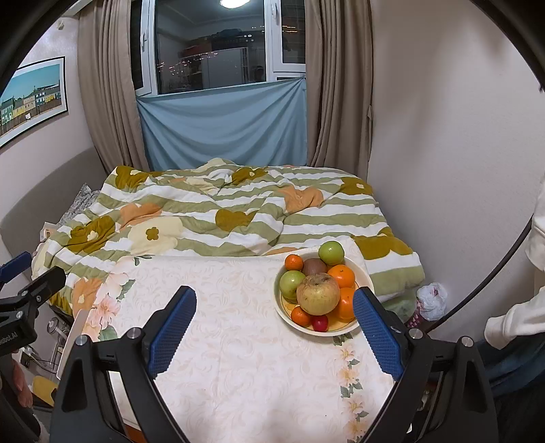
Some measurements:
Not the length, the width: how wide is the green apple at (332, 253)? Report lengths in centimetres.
Just about 5.2 cm.

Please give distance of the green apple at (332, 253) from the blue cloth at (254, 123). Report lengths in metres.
Roughly 1.340 m in a straight line.

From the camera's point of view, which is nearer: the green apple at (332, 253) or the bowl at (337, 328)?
the bowl

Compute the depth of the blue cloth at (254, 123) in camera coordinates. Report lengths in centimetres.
140.5 cm, roughly.

